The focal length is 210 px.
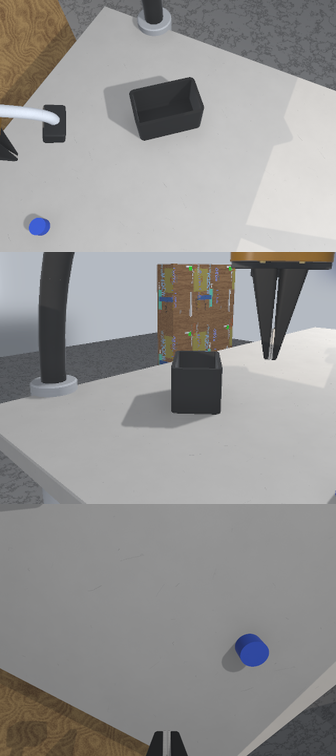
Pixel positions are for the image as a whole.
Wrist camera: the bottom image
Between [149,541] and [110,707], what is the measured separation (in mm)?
212

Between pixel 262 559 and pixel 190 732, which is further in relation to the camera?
pixel 190 732

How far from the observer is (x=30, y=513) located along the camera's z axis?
0.196 metres

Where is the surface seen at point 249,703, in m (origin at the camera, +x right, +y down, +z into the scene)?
(0.106, 0.096, 0.276)

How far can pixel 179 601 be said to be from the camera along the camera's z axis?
0.226 m

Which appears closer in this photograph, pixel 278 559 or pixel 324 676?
pixel 278 559

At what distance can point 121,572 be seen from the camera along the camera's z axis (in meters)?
0.215

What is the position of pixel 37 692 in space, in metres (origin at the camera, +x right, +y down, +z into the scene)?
(-0.300, 0.144, 0.488)

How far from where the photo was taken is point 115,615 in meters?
0.233

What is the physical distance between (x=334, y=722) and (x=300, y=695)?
1.574 meters

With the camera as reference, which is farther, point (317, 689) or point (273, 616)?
point (317, 689)

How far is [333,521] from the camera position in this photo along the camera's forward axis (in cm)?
19.5

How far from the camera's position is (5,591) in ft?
0.736

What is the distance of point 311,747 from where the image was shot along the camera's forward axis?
1503 millimetres

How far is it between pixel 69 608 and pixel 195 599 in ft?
0.448

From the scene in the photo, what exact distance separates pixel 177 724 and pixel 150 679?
0.269ft

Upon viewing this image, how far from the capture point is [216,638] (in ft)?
0.792
